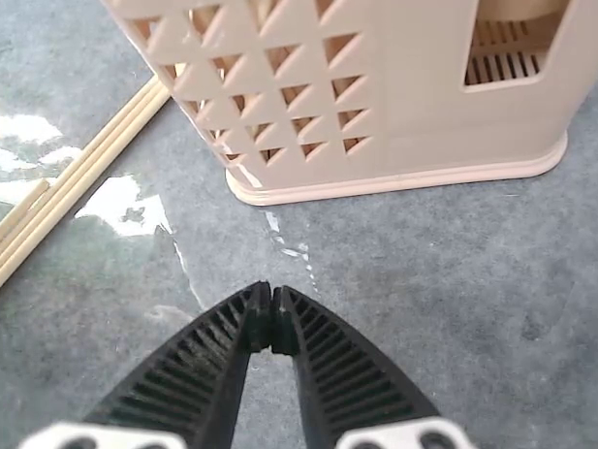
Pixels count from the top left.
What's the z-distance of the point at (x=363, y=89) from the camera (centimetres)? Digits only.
13.2
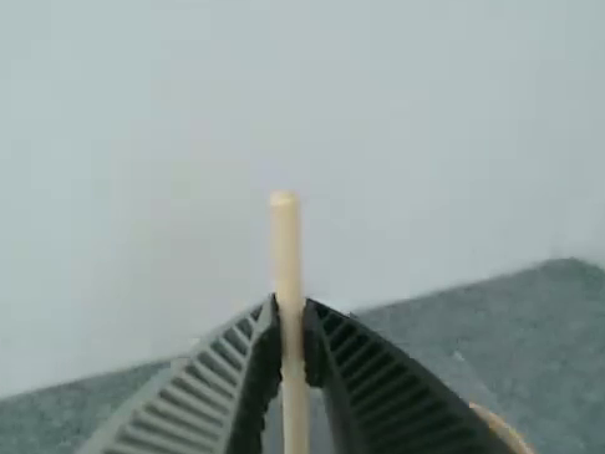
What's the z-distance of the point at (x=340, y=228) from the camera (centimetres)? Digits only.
52.0
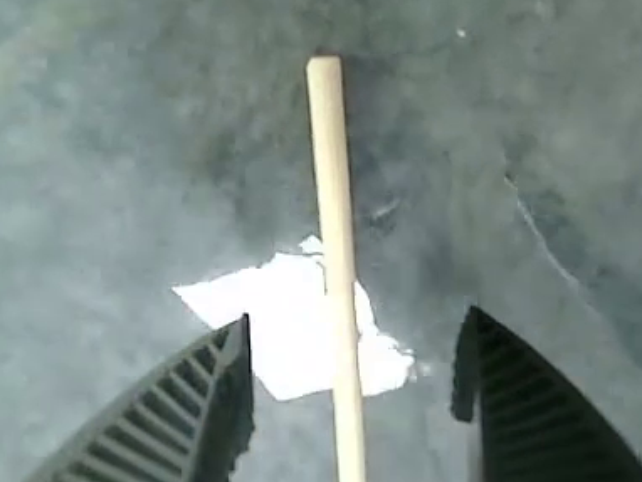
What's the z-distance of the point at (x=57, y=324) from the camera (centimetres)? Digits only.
15.1
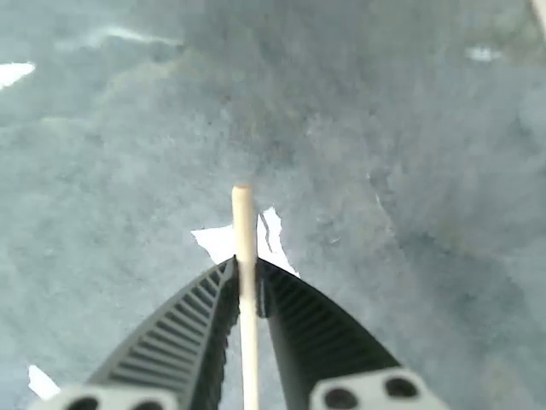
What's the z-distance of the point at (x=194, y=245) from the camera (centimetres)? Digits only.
19.0
